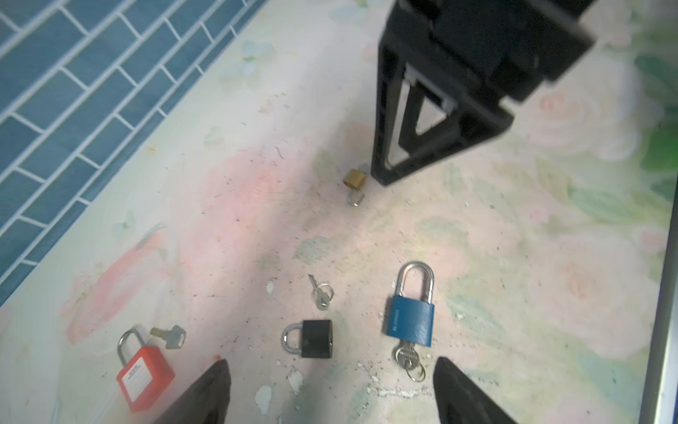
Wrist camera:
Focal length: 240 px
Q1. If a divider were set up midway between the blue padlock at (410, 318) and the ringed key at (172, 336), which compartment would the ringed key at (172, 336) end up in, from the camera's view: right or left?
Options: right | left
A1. left

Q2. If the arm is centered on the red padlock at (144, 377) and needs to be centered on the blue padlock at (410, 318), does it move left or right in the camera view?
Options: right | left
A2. right

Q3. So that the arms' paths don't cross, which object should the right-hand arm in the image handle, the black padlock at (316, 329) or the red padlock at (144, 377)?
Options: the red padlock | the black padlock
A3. the black padlock

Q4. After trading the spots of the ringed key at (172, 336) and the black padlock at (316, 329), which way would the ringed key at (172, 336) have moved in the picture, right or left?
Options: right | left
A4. right

